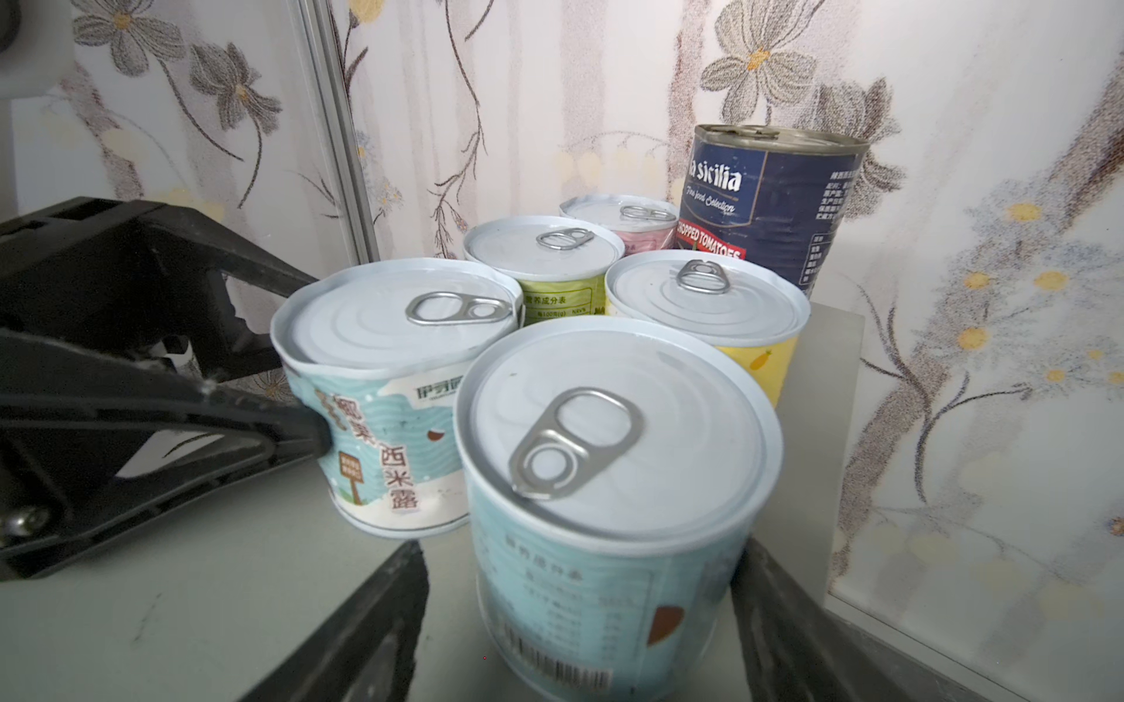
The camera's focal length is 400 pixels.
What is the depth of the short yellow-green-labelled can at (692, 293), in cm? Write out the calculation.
Actual size ≈ 7.5 cm
Endpoints: (627, 257), (793, 350)
Size in pixels = √((793 - 627)² + (350 - 257)²) = 190 px
Depth = focal length · actual size / size in pixels = 400 · 7.5 / 190 = 15.8 cm
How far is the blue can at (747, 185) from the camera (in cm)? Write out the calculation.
Actual size ≈ 7.0 cm
Endpoints: (688, 164), (840, 219)
Size in pixels = √((840 - 688)² + (219 - 164)²) = 162 px
Depth = focal length · actual size / size in pixels = 400 · 7.0 / 162 = 17.3 cm
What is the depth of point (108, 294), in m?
0.13
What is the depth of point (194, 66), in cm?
48.9
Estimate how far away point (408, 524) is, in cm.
12.9
